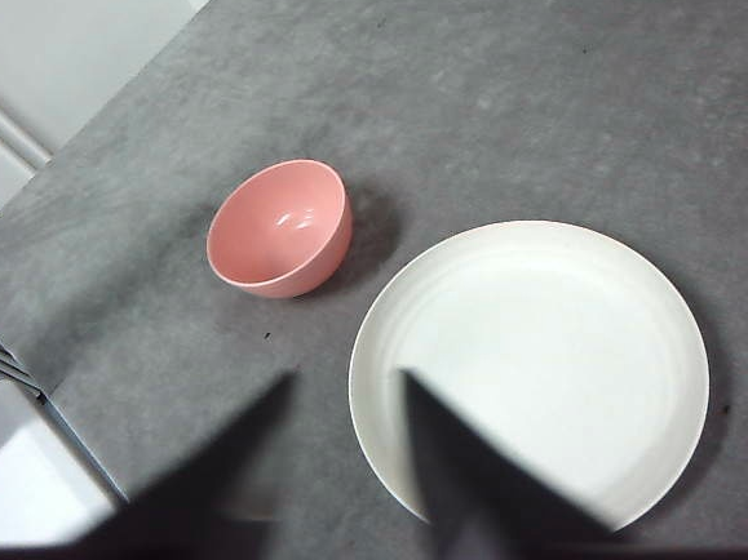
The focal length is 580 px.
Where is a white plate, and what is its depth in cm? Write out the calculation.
Location: (560, 343)
Edge pixels: (351, 363), (707, 380)
Apparent size = √((707 − 351)² + (380 − 363)²) = 356 px
Actual size ≈ 20.0 cm
Depth = focal length × actual size ÷ apparent size = 580 × 20.0 ÷ 356 = 32.6 cm
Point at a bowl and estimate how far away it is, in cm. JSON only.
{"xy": [280, 230], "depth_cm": 50.7}
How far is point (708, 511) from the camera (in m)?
0.29
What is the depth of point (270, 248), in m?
0.50
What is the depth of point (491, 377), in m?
0.36
